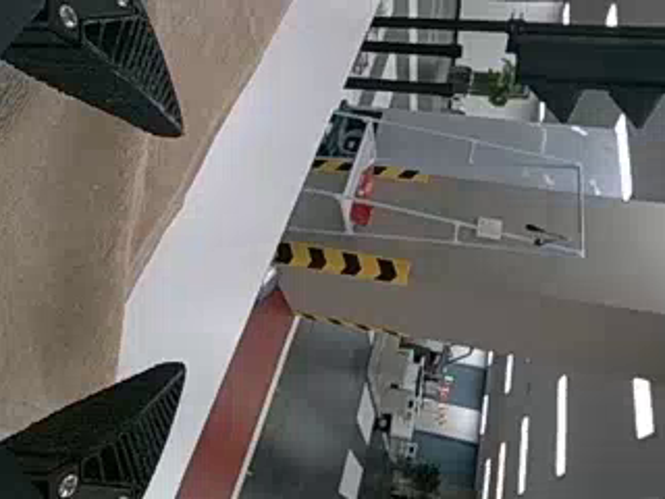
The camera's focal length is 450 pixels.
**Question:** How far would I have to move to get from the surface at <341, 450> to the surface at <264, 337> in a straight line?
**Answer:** Around 11.3 feet.

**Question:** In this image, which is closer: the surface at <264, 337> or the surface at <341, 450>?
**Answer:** The surface at <264, 337>.

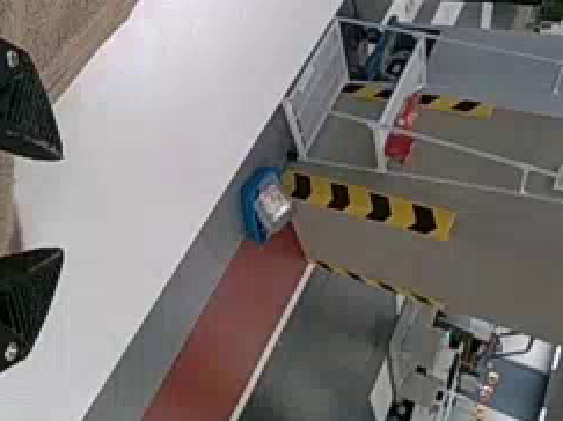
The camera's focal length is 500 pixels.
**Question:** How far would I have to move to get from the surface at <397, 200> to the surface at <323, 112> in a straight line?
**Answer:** Around 1.9 feet.

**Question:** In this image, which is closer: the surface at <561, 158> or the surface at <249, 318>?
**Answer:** The surface at <561, 158>.

